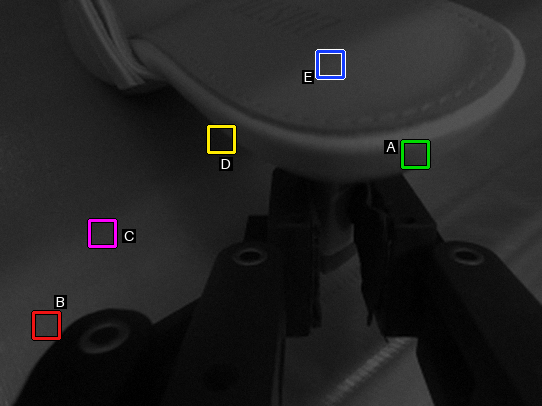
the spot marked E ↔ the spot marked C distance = 0.111 m
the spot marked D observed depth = 0.168 m
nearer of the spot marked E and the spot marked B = the spot marked E
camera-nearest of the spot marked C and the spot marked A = the spot marked A
